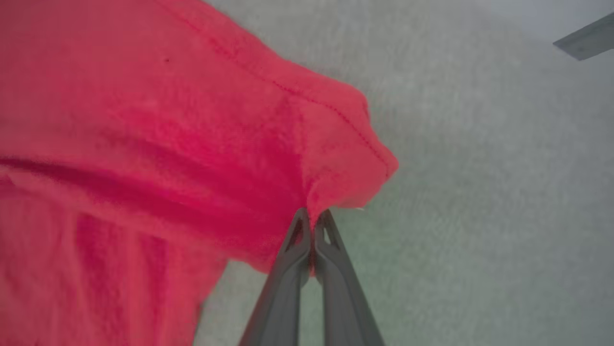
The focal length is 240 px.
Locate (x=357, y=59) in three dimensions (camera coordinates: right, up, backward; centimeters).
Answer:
(3.7, 8.0, -16.7)

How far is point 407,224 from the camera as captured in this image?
0.171 metres

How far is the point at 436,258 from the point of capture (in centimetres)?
17.3

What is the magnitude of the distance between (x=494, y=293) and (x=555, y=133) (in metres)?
0.136

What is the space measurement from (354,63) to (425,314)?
0.192 metres

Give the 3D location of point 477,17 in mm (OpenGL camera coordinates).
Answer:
(134, 121, -178)

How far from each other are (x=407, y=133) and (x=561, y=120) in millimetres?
135

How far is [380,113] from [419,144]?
0.120 ft

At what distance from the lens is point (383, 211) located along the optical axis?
17.0 centimetres

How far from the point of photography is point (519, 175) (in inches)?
6.98

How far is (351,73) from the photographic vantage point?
16.6 cm

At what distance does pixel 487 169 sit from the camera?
0.175 metres

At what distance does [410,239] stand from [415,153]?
0.062m

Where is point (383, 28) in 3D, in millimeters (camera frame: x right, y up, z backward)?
(57, 105, -170)

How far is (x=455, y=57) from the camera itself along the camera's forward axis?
0.570 ft

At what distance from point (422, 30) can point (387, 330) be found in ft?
0.736

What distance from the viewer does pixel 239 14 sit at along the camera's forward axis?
16.1cm

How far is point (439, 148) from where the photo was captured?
172 millimetres
